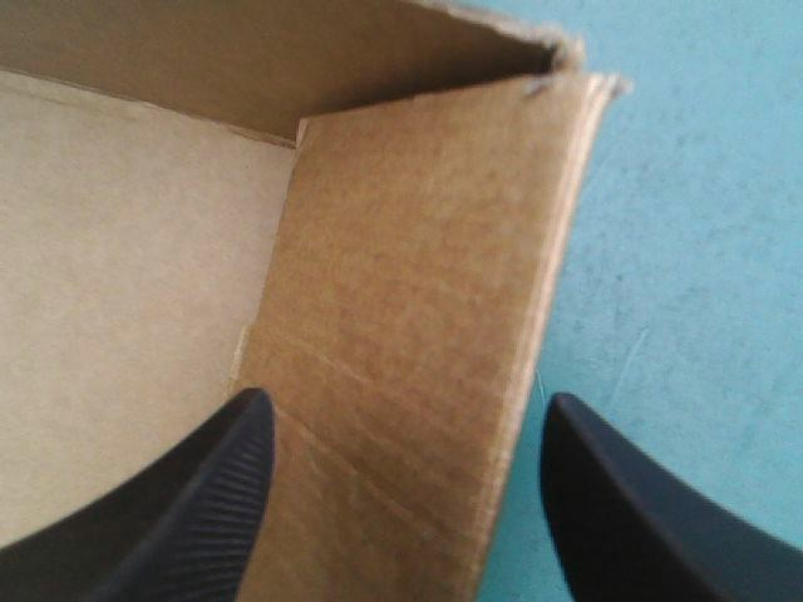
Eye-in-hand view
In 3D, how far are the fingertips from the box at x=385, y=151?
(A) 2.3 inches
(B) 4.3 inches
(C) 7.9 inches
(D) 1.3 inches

A

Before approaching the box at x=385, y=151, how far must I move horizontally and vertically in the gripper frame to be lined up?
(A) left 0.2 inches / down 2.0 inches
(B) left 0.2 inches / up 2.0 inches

B

